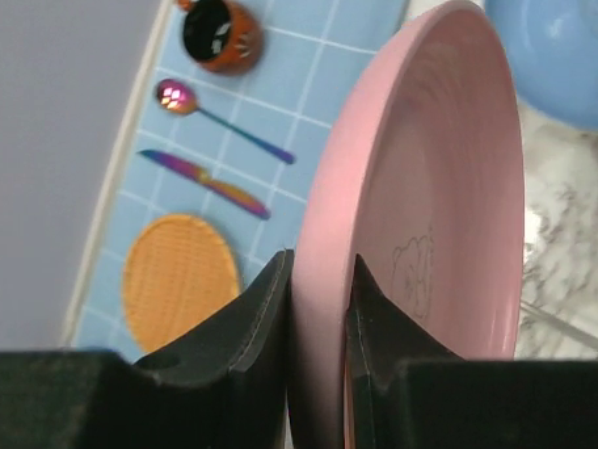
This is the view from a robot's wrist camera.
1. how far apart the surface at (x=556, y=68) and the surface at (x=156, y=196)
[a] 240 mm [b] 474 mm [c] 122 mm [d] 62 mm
[b] 474 mm
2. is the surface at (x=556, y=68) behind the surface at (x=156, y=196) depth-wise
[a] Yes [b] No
[b] No
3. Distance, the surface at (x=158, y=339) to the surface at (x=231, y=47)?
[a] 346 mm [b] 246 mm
[a] 346 mm
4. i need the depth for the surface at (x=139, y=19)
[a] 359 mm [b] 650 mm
[b] 650 mm
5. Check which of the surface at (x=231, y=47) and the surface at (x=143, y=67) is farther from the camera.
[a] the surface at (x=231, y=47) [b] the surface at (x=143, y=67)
[b] the surface at (x=143, y=67)
